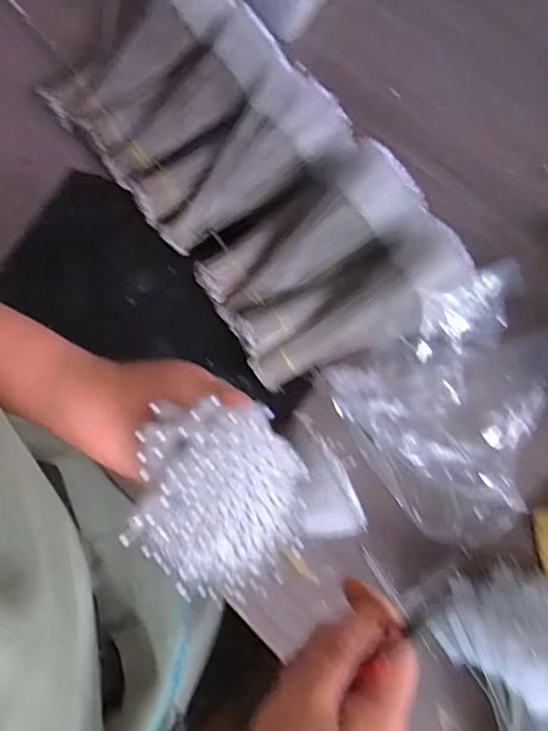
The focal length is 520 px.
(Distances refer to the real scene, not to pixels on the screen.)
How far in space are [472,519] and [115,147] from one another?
584 mm

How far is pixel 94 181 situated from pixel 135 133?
7.8 centimetres

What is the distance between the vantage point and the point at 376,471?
0.536m

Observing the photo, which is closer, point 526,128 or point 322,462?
point 322,462

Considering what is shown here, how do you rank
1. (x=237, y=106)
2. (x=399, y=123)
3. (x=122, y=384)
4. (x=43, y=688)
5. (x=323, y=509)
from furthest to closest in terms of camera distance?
(x=399, y=123)
(x=237, y=106)
(x=323, y=509)
(x=122, y=384)
(x=43, y=688)

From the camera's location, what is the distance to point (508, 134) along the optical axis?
28.55 inches

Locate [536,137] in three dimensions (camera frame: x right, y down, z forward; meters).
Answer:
(0.360, -0.312, 0.716)

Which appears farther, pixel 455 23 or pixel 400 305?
pixel 455 23

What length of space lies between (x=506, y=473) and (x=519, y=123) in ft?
1.625

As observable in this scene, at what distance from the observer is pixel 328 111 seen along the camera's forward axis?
0.547 metres

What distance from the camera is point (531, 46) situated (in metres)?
0.730

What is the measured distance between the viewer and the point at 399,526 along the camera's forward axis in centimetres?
55.2

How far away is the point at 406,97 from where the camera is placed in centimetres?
72.4

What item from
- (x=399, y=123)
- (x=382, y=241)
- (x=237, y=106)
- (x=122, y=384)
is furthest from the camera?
(x=399, y=123)

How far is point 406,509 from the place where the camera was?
54.7 cm

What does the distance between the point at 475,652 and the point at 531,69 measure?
0.736 meters

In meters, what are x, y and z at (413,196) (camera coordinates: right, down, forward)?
(0.138, -0.167, 0.517)

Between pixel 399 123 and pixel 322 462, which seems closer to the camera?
pixel 322 462

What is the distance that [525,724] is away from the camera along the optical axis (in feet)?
1.379

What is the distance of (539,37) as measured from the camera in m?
0.724

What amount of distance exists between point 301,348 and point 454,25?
0.588m

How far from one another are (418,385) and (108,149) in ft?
1.497

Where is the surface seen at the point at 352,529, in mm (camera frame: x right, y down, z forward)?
(74, 154, 494)
